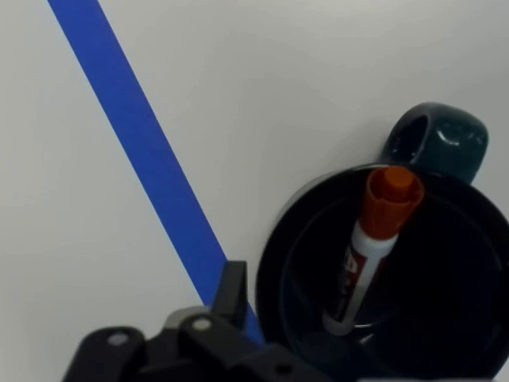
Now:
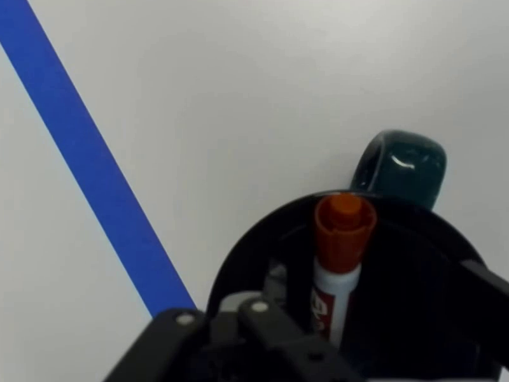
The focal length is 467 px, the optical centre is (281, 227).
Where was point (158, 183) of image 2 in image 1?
[198, 135]
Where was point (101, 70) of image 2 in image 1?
[146, 17]
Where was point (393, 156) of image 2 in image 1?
[439, 132]
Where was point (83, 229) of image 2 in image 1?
[123, 176]
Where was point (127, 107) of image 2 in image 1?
[171, 57]
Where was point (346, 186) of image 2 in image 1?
[379, 151]
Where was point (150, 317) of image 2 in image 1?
[184, 263]
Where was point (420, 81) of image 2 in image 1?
[461, 52]
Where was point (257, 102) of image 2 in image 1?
[299, 62]
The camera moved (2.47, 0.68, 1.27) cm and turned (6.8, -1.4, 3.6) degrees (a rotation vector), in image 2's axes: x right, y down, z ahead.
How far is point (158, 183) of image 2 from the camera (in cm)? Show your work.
Same point in image 1: (198, 135)
Lens distortion: small
Corrected for the turn = (198, 135) rotated by (-6.8, 1.4, -3.6) degrees = (207, 197)
Parallax in x = 207 − 158 = 49 px
Pixels from centre = 207 − 281 = -74 px
Depth = (focal length × move right − pixels from centre × move ahead) / parallax = (467 × 2.47 − (-74) × 1.27) / 49 = (1153.49 − (-93.98)) / 49 = 1247.47 / 49 = 25.5 cm
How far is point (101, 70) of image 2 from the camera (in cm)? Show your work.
Same point in image 1: (146, 17)
Lens distortion: small
Corrected for the turn = (146, 17) rotated by (-6.8, 1.4, -3.6) degrees = (153, 90)
Parallax in x = 153 − 101 = 52 px
Pixels from centre = 153 − 281 = -128 px
Depth = (focal length × move right − pixels from centre × move ahead) / parallax = (467 × 2.47 − (-128) × 1.27) / 52 = (1153.49 − (-162.56)) / 52 = 1316.05 / 52 = 25.3 cm
